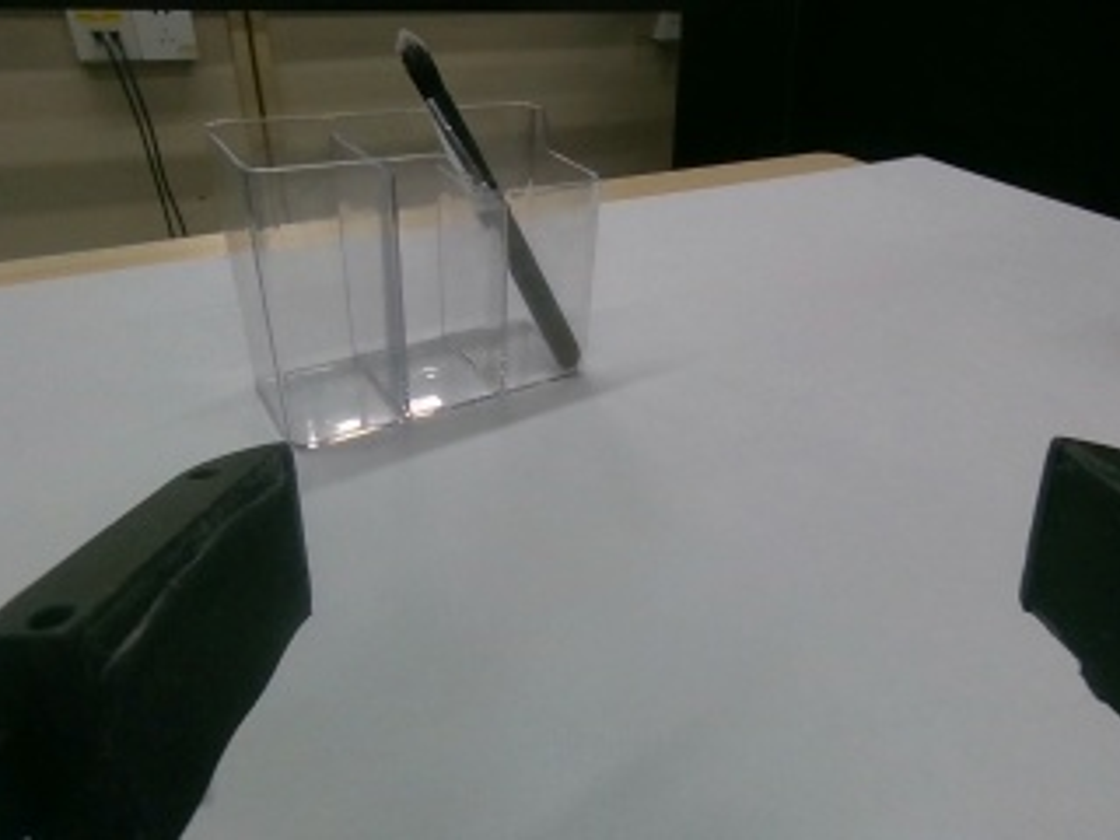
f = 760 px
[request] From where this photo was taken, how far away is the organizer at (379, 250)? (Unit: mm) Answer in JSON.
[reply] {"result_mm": 248}
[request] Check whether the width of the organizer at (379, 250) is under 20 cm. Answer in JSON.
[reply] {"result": true}
